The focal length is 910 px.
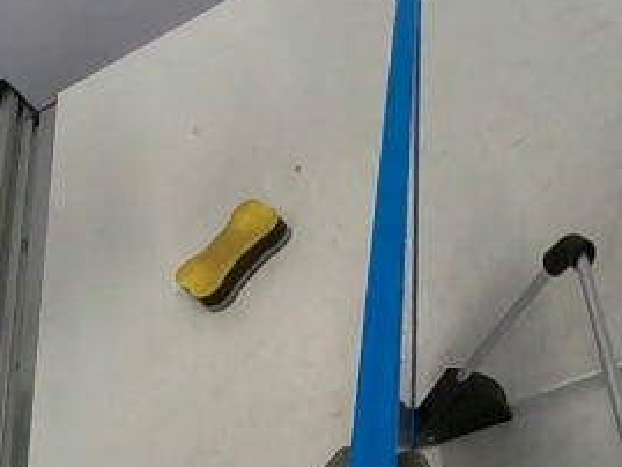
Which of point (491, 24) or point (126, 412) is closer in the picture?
point (126, 412)

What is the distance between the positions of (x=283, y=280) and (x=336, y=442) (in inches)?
5.04

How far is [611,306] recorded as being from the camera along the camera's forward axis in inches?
16.76

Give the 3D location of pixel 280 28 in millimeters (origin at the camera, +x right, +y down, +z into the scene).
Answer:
(-21, -155, 736)

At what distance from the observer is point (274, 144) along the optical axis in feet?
2.117

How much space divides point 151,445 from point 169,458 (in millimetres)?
19

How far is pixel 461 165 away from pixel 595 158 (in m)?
0.082

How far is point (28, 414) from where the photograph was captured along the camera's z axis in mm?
597

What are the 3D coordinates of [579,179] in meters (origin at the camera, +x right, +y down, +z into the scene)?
(0.146, -0.030, 0.488)

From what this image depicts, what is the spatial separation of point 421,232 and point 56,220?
325 millimetres

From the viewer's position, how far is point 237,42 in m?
0.757

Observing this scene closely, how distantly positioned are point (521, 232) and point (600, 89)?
107 millimetres

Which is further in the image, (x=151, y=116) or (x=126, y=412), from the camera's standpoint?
(x=151, y=116)

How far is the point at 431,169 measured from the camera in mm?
550

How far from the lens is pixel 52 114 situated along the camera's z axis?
870 millimetres

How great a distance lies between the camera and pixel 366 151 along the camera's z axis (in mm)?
590

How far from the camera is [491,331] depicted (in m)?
0.452

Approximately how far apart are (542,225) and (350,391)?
0.135 metres

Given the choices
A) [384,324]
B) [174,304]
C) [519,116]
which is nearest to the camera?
[384,324]

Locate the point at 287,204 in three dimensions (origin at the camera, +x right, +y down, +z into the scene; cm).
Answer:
(-1.4, -1.7, 59.6)

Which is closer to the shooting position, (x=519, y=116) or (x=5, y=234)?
(x=519, y=116)

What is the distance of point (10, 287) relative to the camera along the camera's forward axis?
0.712 meters

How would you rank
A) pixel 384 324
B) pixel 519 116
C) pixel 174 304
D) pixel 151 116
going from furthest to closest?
1. pixel 151 116
2. pixel 174 304
3. pixel 519 116
4. pixel 384 324
